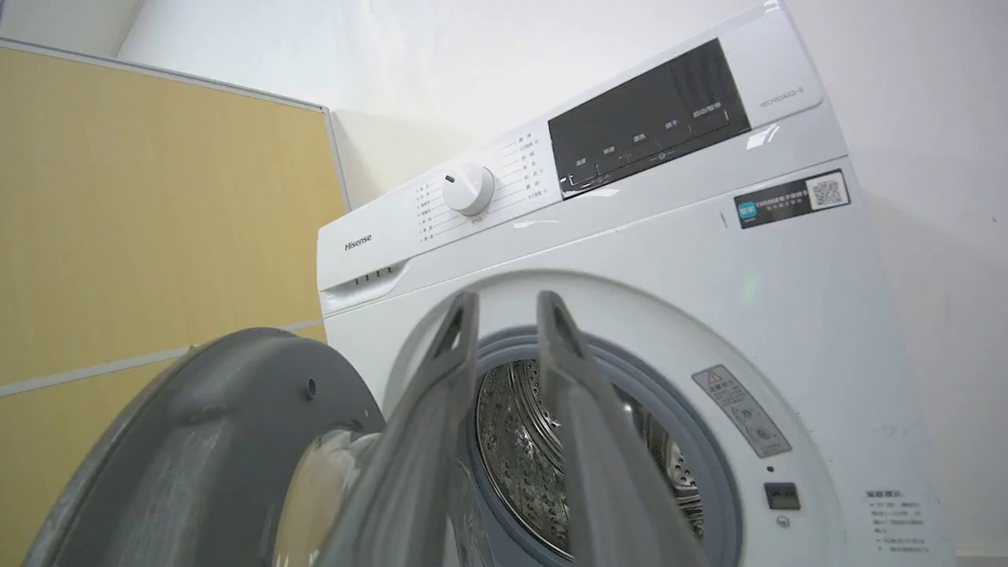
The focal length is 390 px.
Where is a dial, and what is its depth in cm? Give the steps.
Pixel: (468, 190)
Opposite edges: (461, 214), (474, 162)
Size in the image = √((474 − 461)² + (214 − 162)²) = 54 px
Actual size ≈ 5.4 cm
Depth = focal length × actual size ÷ size in the image = 390 × 5.4 ÷ 54 = 39.0 cm
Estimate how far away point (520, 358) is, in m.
0.399
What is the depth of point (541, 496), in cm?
47.2
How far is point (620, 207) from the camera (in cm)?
32.2
